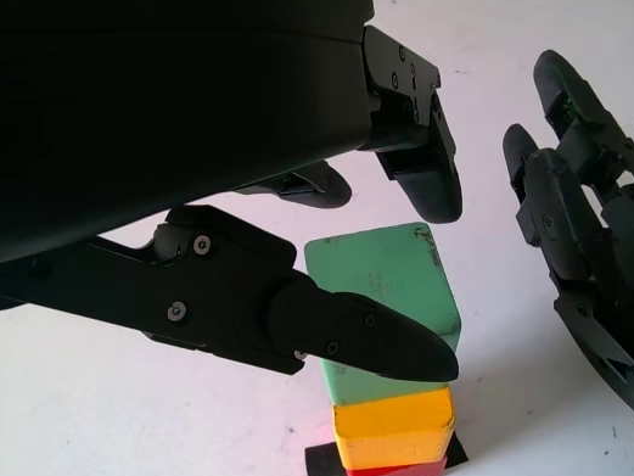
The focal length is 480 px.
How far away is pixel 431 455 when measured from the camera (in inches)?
8.10

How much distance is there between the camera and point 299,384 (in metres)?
0.29

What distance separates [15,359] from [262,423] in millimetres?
178

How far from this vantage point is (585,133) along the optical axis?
21.2 centimetres

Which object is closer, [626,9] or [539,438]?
[539,438]

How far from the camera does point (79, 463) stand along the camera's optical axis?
11.26 inches

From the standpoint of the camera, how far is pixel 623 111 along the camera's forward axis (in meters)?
0.36

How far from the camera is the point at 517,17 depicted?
42.4 centimetres

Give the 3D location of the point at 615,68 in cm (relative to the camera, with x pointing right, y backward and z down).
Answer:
(24.4, -38.4, -13.9)

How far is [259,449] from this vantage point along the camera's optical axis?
27.7 centimetres

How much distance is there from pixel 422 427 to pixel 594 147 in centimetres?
14.2

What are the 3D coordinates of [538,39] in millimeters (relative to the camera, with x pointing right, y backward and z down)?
(192, -409, -172)

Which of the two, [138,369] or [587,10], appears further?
[587,10]

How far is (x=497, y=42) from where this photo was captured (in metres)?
0.41

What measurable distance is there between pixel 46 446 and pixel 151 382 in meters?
0.07

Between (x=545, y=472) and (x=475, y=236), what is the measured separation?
15.0 centimetres

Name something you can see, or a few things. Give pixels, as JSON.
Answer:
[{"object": "green block", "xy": [385, 295]}]

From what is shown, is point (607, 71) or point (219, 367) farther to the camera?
point (607, 71)
